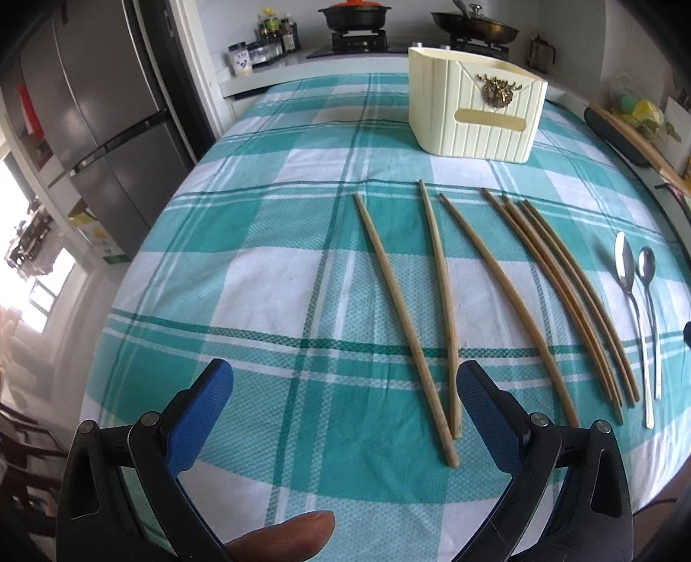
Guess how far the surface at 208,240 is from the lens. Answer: approximately 0.24 m
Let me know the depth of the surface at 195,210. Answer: approximately 0.28 m
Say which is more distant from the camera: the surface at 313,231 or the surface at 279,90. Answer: the surface at 279,90
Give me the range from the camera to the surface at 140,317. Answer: approximately 0.20 m
